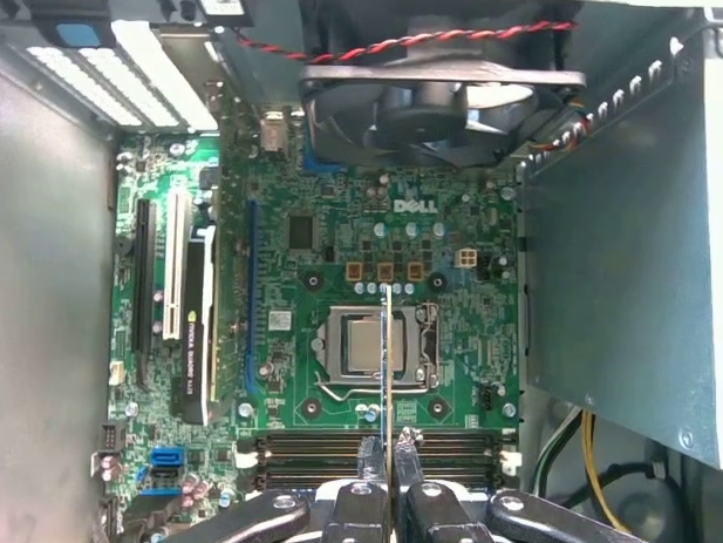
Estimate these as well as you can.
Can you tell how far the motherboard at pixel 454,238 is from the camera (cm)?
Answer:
28.4 centimetres
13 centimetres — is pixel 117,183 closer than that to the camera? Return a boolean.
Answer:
false
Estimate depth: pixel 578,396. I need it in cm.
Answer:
22.9 centimetres
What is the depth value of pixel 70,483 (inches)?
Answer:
9.4 inches
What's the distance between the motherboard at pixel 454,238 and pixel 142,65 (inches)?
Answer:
7.4 inches
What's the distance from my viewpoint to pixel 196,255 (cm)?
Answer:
20.9 centimetres
